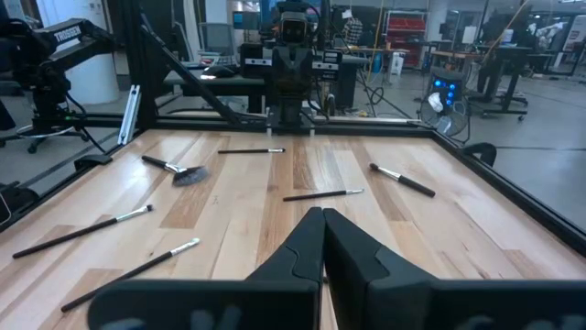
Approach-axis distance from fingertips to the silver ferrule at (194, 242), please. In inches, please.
approximately 8.5 in

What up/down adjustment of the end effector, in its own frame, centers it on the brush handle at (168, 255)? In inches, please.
6.3 in down

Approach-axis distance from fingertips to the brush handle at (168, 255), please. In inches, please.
approximately 7.4 in

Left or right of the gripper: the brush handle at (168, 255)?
left

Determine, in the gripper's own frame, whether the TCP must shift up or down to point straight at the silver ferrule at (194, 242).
down

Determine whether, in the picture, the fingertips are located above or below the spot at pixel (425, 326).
above

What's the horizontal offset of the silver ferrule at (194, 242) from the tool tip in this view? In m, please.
0.134 m left

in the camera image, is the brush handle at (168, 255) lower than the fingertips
yes

